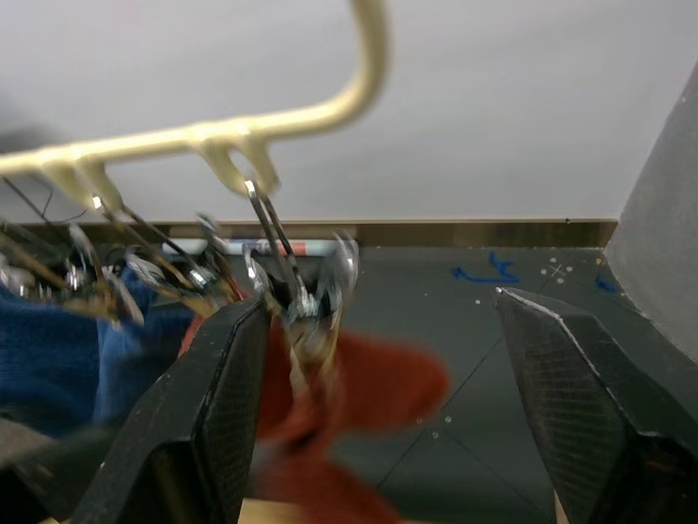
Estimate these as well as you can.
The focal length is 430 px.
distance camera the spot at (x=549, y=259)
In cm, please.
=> 98.6
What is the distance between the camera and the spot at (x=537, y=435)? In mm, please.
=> 88
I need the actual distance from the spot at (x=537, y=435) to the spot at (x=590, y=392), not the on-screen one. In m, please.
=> 0.024
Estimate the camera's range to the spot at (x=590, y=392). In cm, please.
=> 6.8
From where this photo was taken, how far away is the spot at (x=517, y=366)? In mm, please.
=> 99
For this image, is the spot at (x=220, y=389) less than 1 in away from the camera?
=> no
